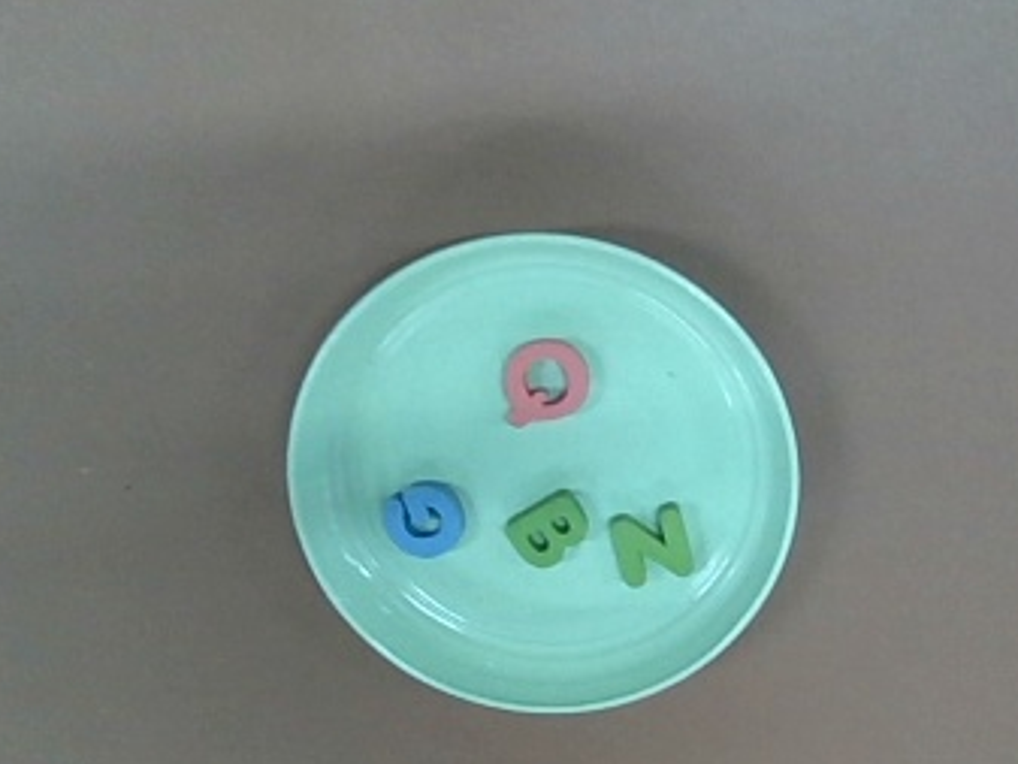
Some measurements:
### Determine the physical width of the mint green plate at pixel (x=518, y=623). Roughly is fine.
about 20 centimeters

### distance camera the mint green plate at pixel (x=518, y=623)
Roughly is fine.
about 50 centimeters

